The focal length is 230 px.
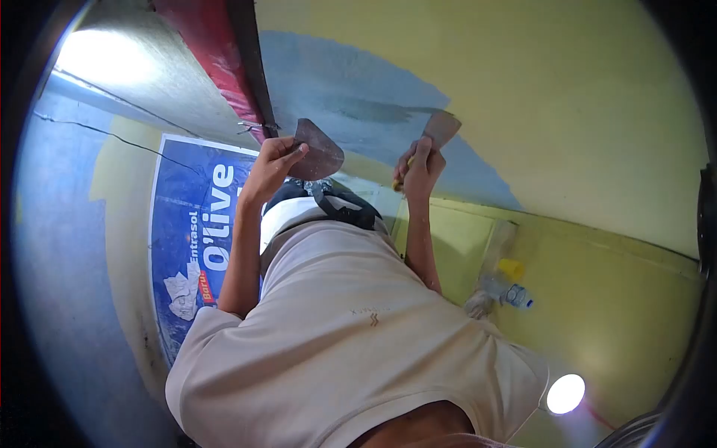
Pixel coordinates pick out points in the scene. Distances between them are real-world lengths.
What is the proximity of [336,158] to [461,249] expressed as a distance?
1.198 m

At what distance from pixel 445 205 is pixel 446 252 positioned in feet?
1.095

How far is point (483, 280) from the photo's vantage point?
99.2 cm

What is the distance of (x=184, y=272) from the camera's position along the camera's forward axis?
1722mm

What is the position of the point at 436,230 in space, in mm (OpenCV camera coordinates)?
(493, 56, 1576)

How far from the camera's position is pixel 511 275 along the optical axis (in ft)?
3.062

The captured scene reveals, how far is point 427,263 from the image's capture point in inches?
16.54

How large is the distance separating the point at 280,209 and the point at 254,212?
138mm

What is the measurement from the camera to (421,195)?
39.5 cm

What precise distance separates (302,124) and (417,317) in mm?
320

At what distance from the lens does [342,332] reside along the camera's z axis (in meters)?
0.182

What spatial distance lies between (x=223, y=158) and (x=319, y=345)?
1997 mm

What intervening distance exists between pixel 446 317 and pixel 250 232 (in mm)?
308

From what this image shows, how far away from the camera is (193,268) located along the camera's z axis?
1.756 meters

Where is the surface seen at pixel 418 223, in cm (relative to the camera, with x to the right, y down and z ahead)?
(9.4, 0.2, 40.8)

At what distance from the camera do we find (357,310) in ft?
0.682

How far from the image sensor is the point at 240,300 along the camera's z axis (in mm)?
340

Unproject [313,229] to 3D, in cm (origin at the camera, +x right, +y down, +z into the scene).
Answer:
(-8.8, 1.2, 37.2)
